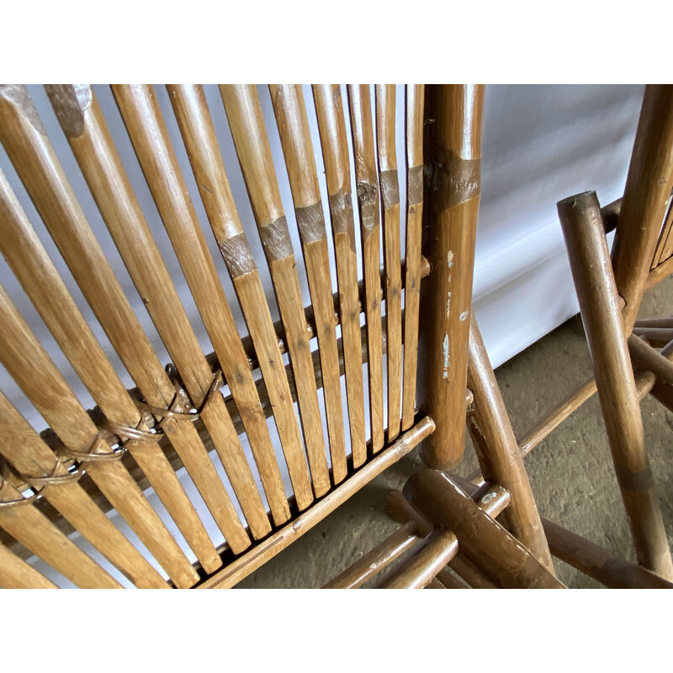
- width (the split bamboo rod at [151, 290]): 2.0cm
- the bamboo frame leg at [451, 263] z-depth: 54.0cm
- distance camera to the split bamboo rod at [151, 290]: 39.3cm
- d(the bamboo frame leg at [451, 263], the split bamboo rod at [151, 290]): 26.8cm
